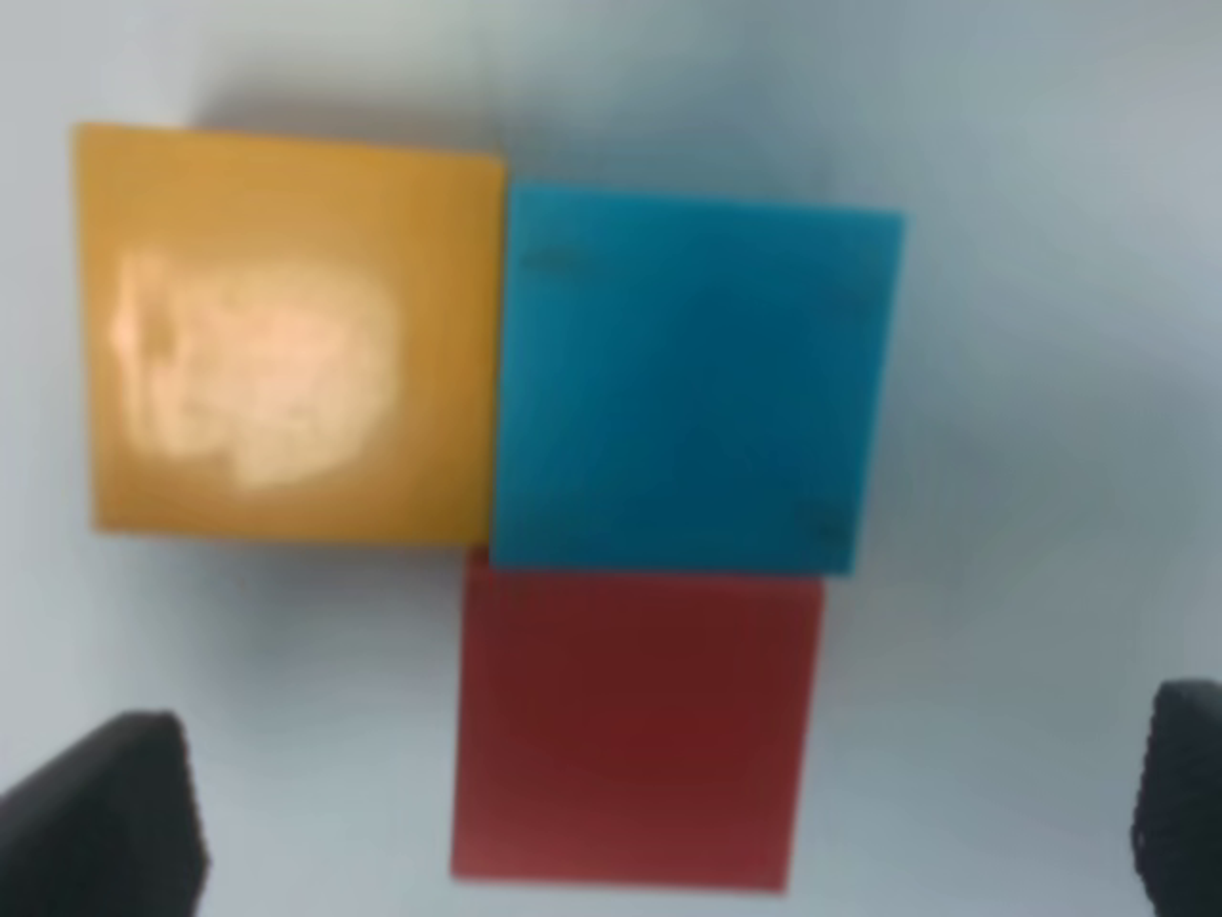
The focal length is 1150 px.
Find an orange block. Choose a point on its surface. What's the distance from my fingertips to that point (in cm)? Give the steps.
Where the fingertips would meet: at (651, 761), depth ≈ 12.0 cm
Orange block: at (289, 335), depth ≈ 12.1 cm
Ahead = object depth - fingertip depth = 12.1 - 12.0 = 0.1 cm
Right of the fingertips ≈ -3.8 cm
Down from the fingertips ≈ -4.4 cm
Total distance = √(ahead² + right² + down²) = √(0.1² + (-3.8)² + (-4.4)²) = 5.8 cm
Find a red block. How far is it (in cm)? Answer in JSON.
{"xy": [631, 726], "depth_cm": 13.5}
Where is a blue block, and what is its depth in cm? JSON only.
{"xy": [688, 383], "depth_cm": 12.2}
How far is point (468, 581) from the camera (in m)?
0.130
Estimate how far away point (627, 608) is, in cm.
13.2
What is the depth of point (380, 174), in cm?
11.8
